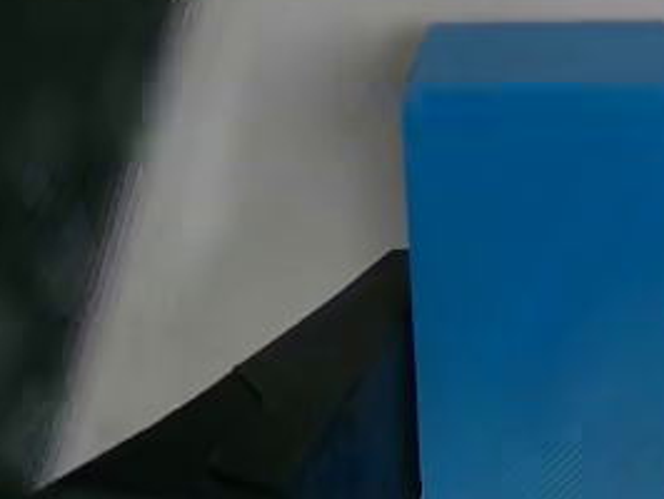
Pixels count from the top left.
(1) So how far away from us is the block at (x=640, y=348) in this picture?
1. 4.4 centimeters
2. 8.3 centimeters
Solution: 2
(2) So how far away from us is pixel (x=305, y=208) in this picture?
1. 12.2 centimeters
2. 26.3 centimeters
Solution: 1
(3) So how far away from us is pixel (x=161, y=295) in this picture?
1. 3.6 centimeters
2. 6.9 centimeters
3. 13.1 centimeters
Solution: 3
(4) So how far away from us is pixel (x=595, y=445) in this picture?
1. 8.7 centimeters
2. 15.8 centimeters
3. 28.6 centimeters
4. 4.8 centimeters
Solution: 1
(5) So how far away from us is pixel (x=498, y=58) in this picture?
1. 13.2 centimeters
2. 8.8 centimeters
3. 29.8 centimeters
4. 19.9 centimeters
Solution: 2
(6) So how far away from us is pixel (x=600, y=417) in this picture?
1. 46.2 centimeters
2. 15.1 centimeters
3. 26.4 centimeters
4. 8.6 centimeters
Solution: 4
